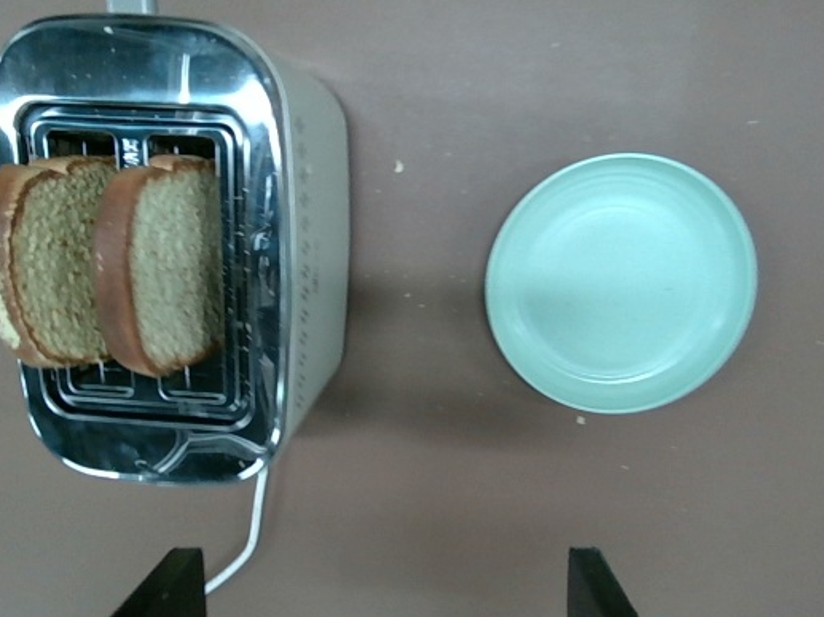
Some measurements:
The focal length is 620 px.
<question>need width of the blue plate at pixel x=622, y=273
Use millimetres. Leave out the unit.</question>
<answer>199</answer>
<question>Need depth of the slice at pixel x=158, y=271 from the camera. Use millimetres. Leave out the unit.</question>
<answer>292</answer>
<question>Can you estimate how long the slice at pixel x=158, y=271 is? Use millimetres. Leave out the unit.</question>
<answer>104</answer>
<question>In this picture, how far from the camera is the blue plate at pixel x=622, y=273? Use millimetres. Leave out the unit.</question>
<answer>477</answer>
